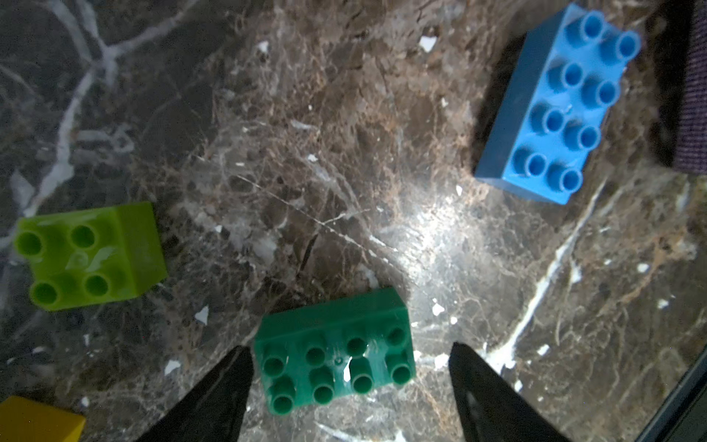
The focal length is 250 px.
> If the dark green brick seen at column 334, row 357 stays put and the lime brick seen at column 89, row 256 is nudged so they touch, which way is the lime brick seen at column 89, row 256 nudged, right or left, as the camera sees it?
right
> If the image is revealed gradually from the bottom up, which of the lime brick seen at column 89, row 256 or the dark green brick seen at column 334, row 357 appears first?
the dark green brick
> Split the photo with one vertical cut so the dark green brick seen at column 334, row 357 and the lime brick seen at column 89, row 256 land in different parts: is the dark green brick seen at column 334, row 357 in the right or left part?
right
